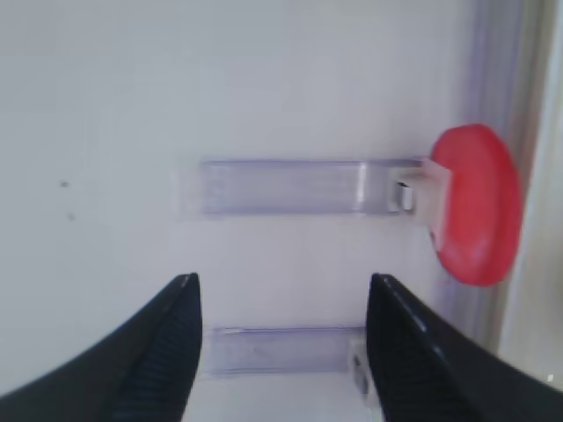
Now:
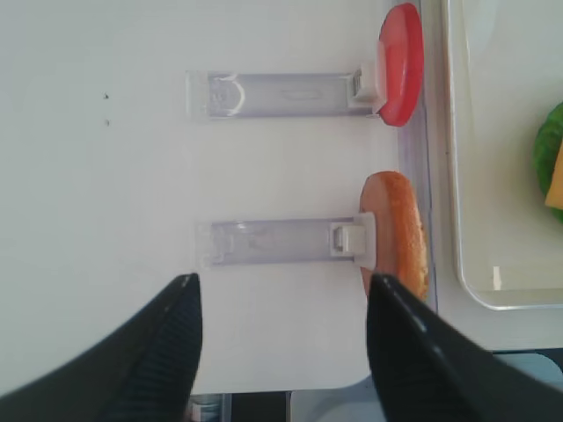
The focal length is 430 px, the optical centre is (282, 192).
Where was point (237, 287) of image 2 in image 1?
[234, 392]
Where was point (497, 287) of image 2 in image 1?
hidden
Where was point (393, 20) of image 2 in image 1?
[470, 150]
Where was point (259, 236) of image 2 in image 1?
[260, 344]
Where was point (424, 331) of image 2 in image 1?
on the gripper
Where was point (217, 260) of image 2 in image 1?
[212, 368]
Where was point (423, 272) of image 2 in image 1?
out of view
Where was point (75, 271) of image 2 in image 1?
hidden
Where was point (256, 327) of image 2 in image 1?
out of view
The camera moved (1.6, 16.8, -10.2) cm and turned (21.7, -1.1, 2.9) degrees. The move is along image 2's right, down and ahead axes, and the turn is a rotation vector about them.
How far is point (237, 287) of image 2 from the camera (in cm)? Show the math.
Same point in image 1: (234, 392)
Lens distortion: small
Corrected for the turn = (234, 392) rotated by (-21.7, 1.1, -2.9) degrees = (247, 650)
Parallax in y = 650 − 287 = 363 px
Pixels from centre = 650 − 192 = 458 px
Depth = (focal length × move down − pixels from centre × move ahead) / parallax = (430 × 16.8 − 458 × (-10.2)) / 363 = (7224 − (-4671.6)) / 363 = 11895.6 / 363 = 32.8 cm
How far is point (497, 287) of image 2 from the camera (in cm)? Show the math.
Same point in image 1: hidden, so can't triangulate
Depth by eye ≈ 34.2 cm
